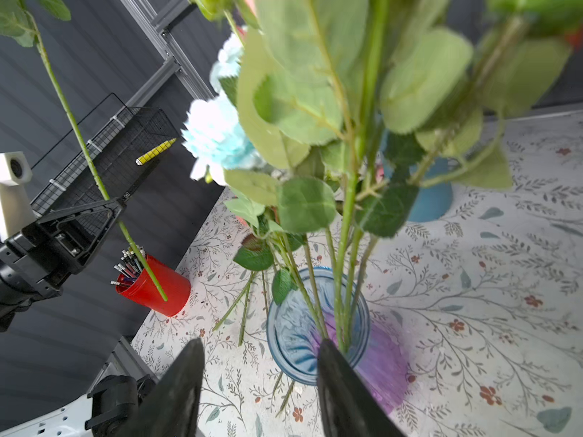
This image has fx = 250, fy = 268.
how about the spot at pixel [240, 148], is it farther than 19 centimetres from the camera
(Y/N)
N
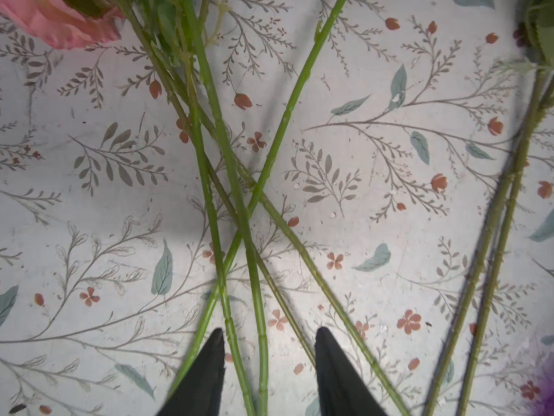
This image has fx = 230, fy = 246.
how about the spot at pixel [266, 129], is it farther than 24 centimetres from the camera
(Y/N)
N
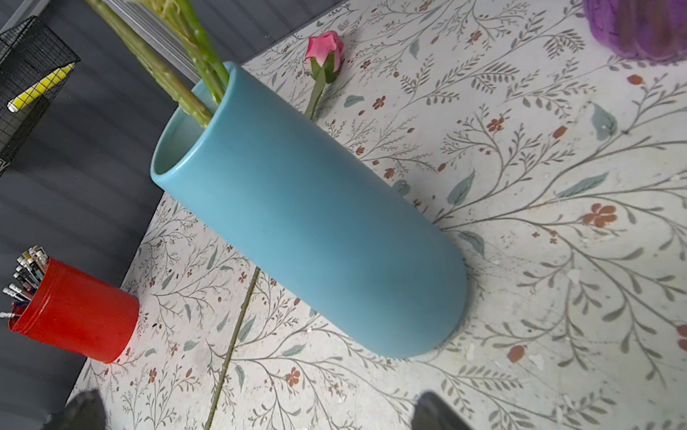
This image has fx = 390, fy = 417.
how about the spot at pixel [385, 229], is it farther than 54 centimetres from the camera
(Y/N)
N
